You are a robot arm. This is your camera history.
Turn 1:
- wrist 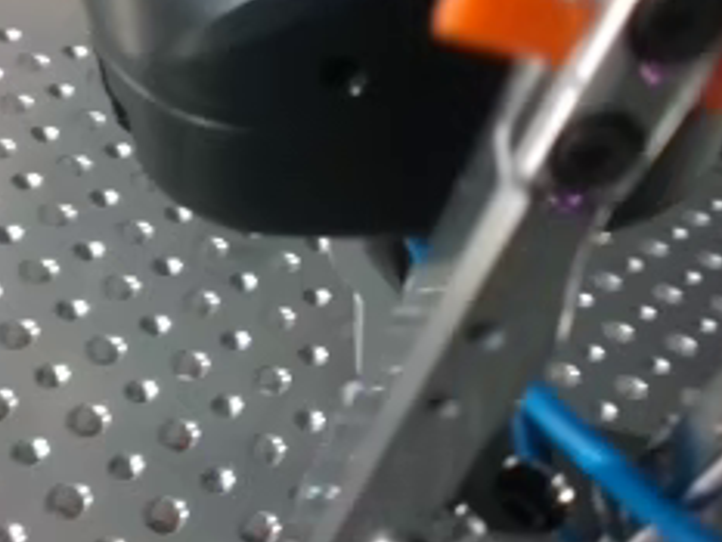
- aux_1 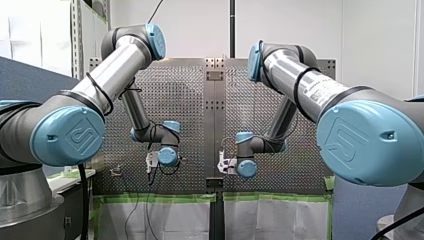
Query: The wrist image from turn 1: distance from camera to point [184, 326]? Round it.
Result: Approximately 9 inches.
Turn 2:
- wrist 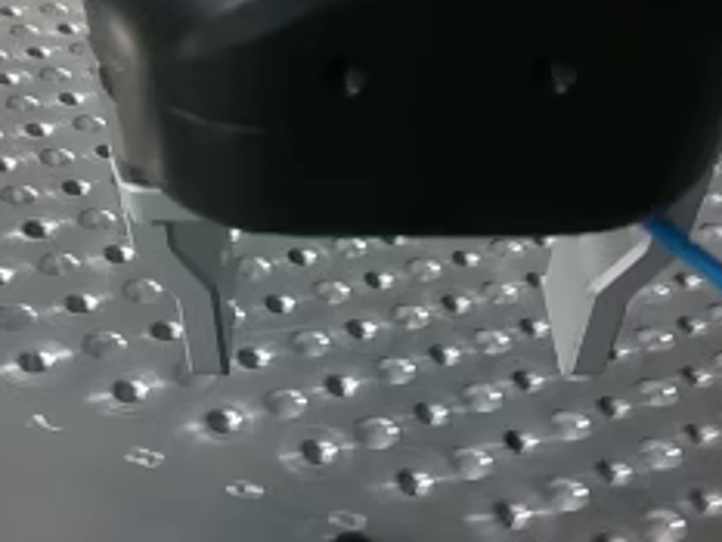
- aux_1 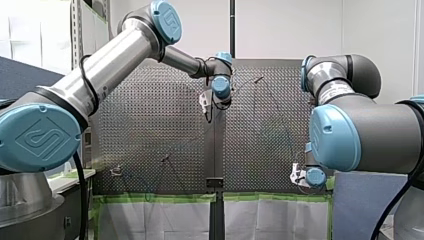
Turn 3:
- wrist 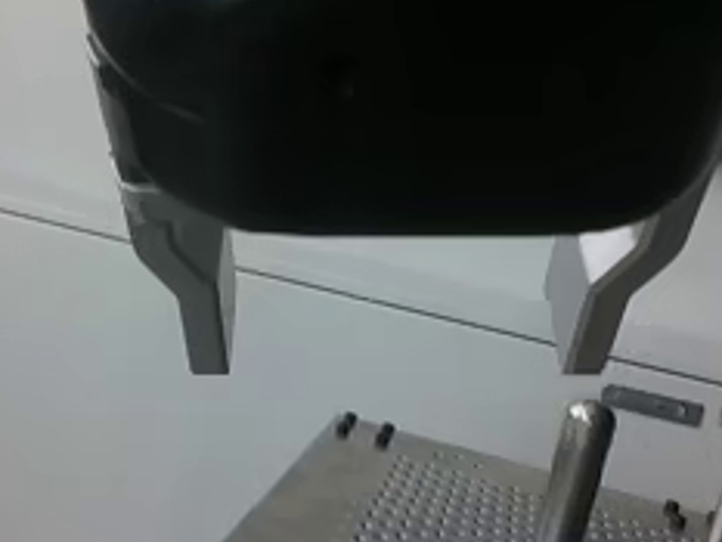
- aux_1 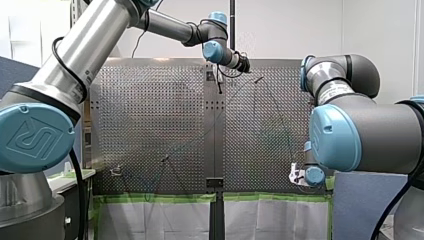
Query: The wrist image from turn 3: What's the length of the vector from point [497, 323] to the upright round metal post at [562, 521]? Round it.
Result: Approximately 38 inches.
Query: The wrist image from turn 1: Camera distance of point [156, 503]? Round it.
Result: Approximately 8 inches.
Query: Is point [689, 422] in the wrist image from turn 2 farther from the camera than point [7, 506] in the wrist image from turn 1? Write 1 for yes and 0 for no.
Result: 1
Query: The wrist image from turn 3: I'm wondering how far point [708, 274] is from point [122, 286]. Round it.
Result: Approximately 31 inches.
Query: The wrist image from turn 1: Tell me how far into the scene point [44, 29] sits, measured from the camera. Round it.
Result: Approximately 11 inches.
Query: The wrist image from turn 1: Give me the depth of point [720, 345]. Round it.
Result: Approximately 11 inches.
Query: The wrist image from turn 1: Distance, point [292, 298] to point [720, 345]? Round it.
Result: Approximately 5 inches.
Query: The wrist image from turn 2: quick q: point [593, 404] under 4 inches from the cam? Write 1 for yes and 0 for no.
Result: 0
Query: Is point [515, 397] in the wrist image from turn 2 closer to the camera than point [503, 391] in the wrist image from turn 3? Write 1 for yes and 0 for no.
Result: 1
